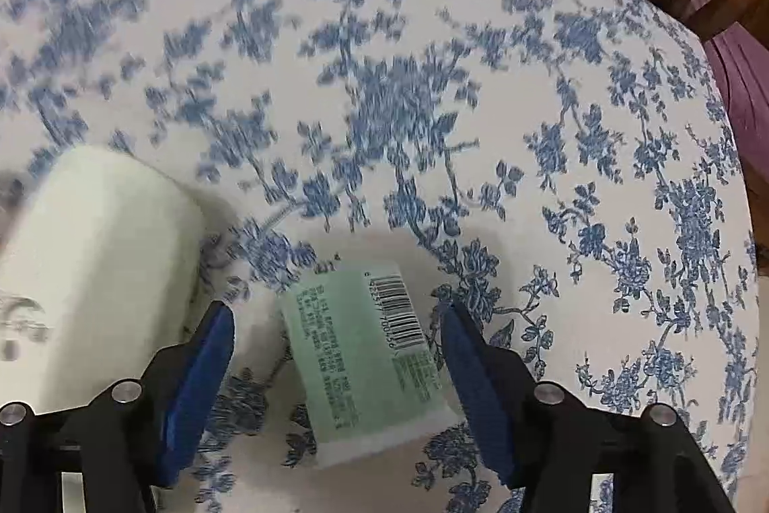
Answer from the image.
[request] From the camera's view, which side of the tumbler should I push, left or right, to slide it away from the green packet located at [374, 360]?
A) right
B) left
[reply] A
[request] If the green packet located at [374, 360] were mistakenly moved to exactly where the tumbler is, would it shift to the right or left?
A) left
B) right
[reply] A
